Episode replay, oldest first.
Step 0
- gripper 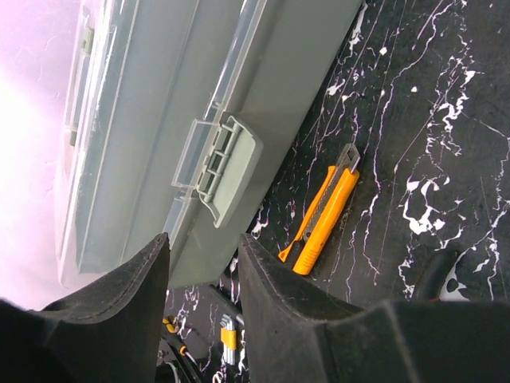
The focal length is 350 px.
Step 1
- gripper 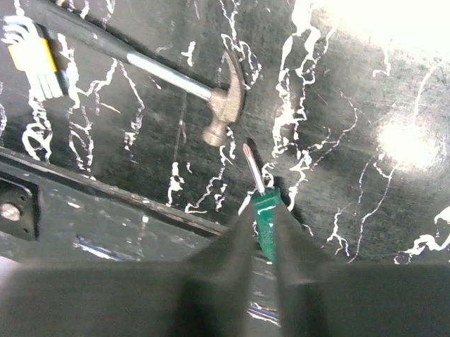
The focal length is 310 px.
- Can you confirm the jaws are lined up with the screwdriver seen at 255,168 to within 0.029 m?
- Nope.
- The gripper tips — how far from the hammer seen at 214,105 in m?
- That's about 0.090 m.
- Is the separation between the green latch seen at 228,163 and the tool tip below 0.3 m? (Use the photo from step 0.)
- Yep.
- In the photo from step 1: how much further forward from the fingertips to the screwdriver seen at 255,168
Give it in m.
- 0.071 m along the approach axis.
